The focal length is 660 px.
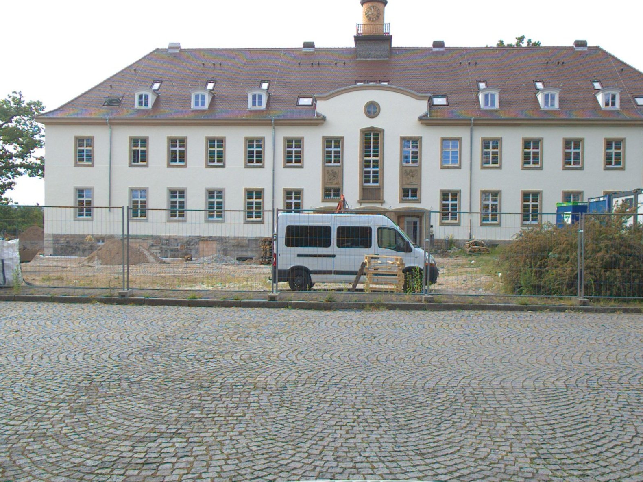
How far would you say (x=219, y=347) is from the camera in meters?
8.81

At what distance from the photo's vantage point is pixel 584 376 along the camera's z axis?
23.5 ft

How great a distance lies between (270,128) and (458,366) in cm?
4325

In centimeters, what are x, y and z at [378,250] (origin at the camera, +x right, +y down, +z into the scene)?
(180, 30, 2058)

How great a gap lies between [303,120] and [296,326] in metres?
39.2

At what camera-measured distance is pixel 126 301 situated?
596 inches

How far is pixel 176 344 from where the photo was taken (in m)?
8.96

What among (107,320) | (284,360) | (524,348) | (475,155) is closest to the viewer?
(284,360)

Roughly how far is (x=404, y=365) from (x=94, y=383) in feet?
11.3

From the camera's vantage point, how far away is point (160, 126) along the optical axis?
50178 mm

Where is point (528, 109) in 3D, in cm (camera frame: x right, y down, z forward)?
(1545, -940, 4878)

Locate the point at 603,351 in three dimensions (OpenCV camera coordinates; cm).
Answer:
(374, 140, 864)

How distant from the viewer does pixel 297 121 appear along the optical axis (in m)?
48.9

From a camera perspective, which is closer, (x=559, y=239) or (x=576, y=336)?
(x=576, y=336)

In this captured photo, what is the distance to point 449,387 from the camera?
21.9 feet

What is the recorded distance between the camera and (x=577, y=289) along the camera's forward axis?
15.4 meters

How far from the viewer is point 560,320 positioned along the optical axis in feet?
39.4

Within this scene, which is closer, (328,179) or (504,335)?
(504,335)

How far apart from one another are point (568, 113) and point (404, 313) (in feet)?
130

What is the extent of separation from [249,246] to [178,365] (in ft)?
139

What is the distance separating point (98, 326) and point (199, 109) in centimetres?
4217

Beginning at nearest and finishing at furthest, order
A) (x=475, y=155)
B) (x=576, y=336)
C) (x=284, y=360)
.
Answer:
(x=284, y=360) → (x=576, y=336) → (x=475, y=155)
